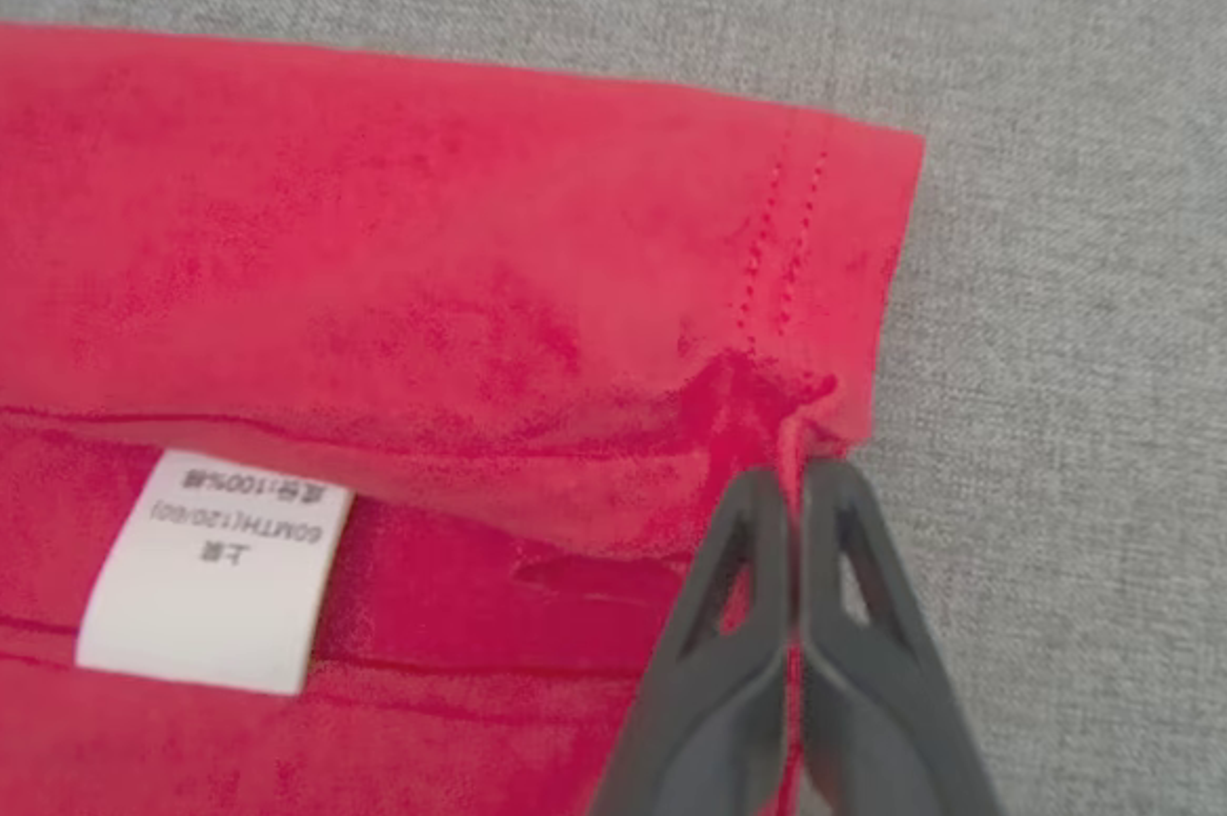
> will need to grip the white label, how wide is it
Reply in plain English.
The white label measures 25 millimetres across.
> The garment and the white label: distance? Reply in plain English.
Taking depth into account, the garment and the white label are 42 millimetres apart.
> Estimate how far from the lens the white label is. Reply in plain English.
Relative to the camera, the white label sits at a depth of 119 millimetres.
